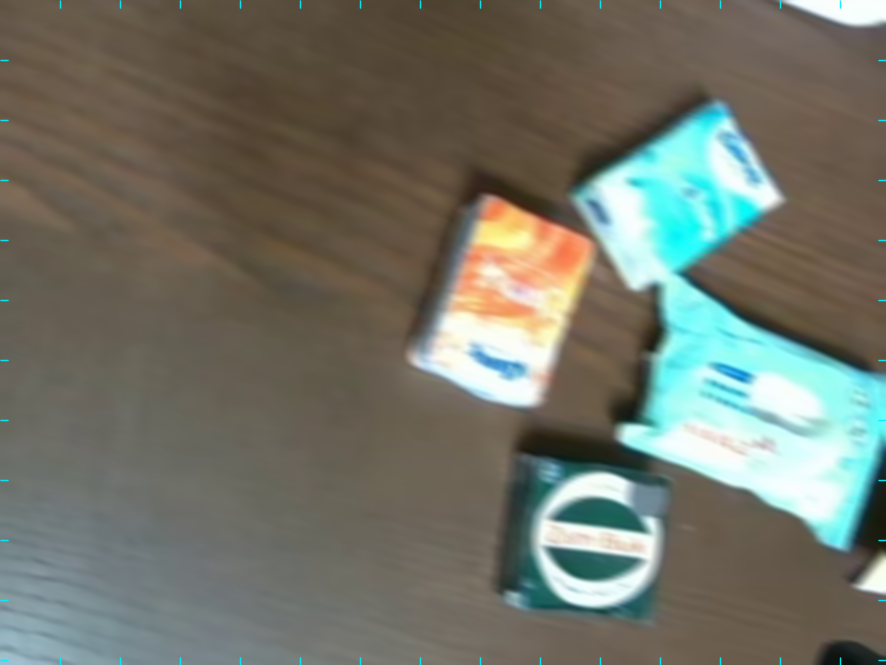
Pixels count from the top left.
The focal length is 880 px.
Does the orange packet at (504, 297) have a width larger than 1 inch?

yes

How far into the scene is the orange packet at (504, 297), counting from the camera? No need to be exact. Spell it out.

fourteen inches

